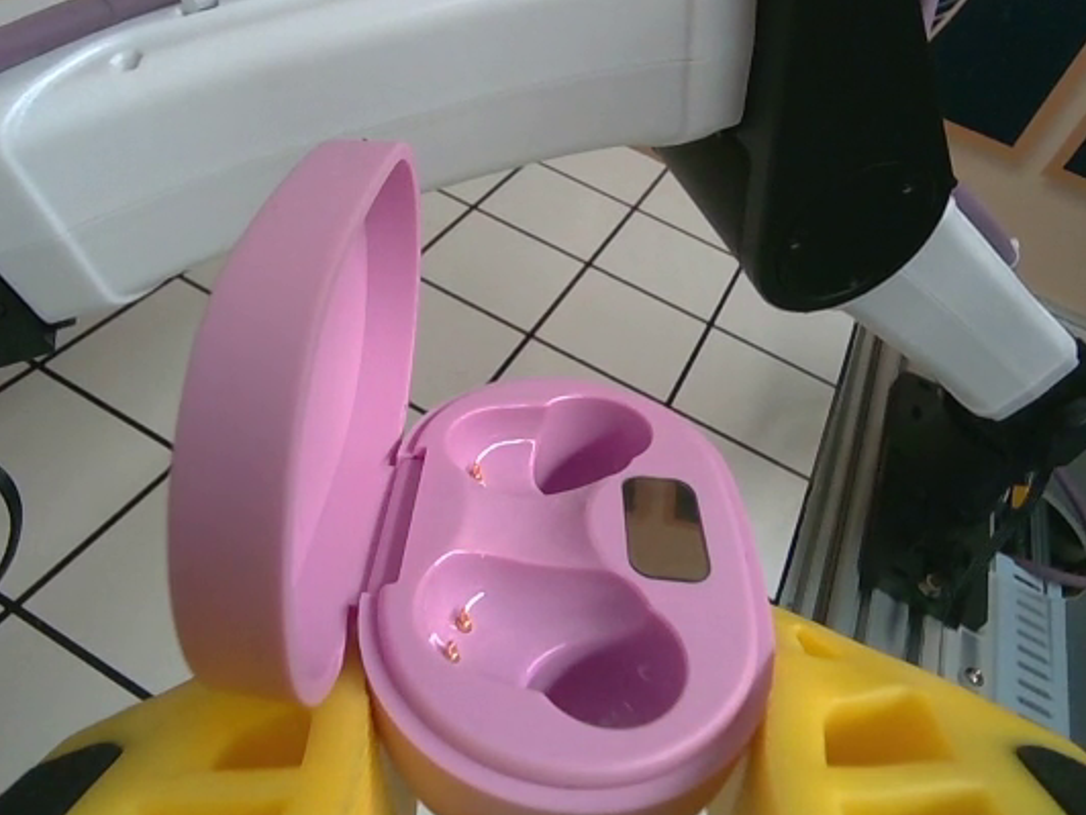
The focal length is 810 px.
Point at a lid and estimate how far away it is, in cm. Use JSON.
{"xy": [301, 364], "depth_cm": 5.5}
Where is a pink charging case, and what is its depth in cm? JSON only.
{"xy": [535, 564], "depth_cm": 8.0}
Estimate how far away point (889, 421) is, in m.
0.549
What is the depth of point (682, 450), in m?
0.097
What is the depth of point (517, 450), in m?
0.102
